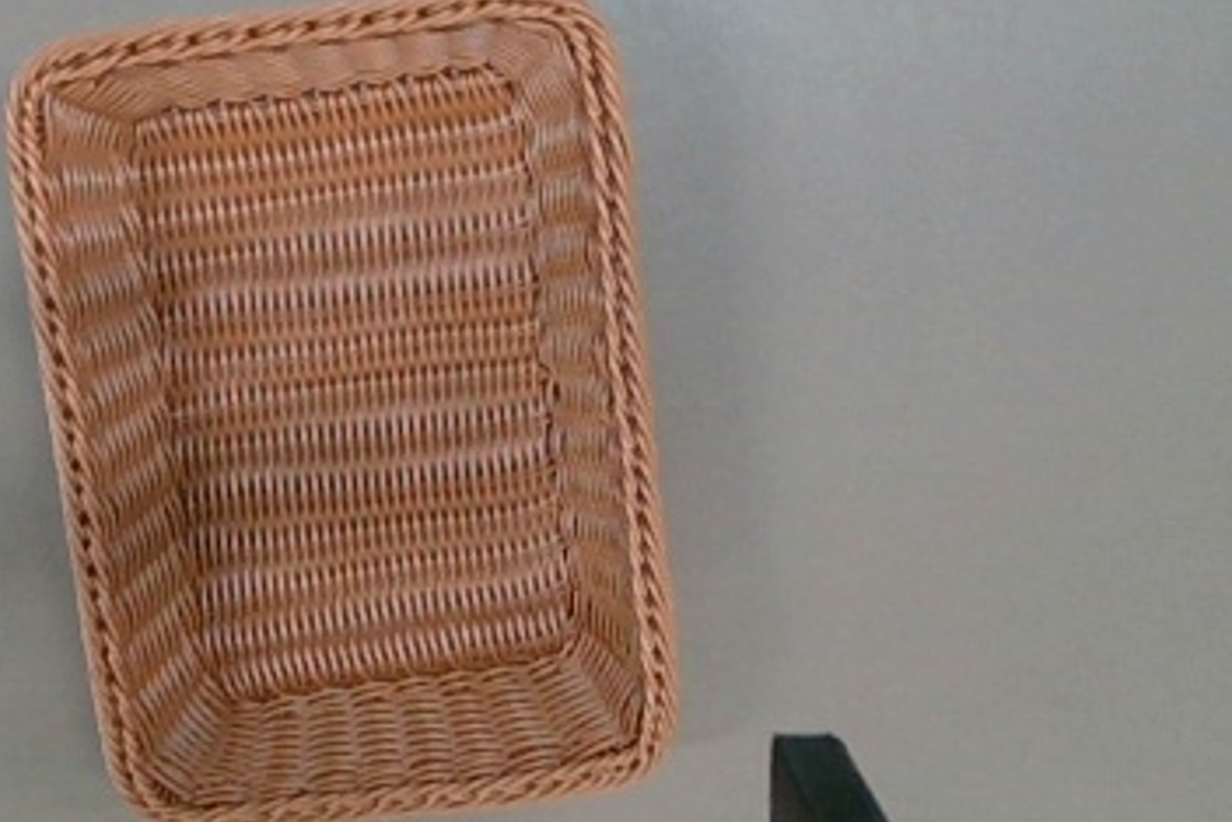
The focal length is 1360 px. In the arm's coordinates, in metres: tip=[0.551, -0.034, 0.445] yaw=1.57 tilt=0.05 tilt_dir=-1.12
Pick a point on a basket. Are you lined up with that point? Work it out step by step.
Basket: pixel (327, 239)
Going straight down, the gripper lands at: (470, 271)
Gap right in the picture ≈ -0.062 m
Gap up in the picture ≈ 0.015 m
Picture right, in the arm's axes = (cos(yaw), sin(yaw)) = (cos(1.57), sin(1.57)) = (0.001, 1.000)
Picture up, in the arm's axes = (-sin(yaw), cos(yaw)) = (-1.000, 0.001)
Move = gap right × picture right + gap up × picture up = -0.062 × (0.001, 1.000) + 0.015 × (-1.000, 0.001) = (-0.015, -0.062) m
Goal = tip + move = (0.551, -0.034) + (-0.015, -0.062) = (0.536, -0.096) m
Distance to move = √((-0.015)² + (-0.062)²) = 0.064 m
Lined up (within 0.02 m)? 0.064 ≥ 0.02, so no
